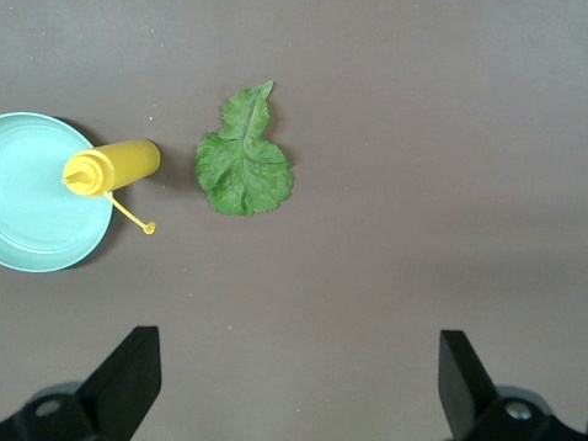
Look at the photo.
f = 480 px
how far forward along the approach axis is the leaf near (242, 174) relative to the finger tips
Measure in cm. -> 43.4 cm
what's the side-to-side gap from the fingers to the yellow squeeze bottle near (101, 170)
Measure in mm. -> left by 208 mm
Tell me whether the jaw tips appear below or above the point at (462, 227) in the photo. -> below
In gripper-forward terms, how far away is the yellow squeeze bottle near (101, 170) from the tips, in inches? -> 11.5 in
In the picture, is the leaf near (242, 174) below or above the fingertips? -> above
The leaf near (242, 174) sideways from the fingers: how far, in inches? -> left by 3.9 in
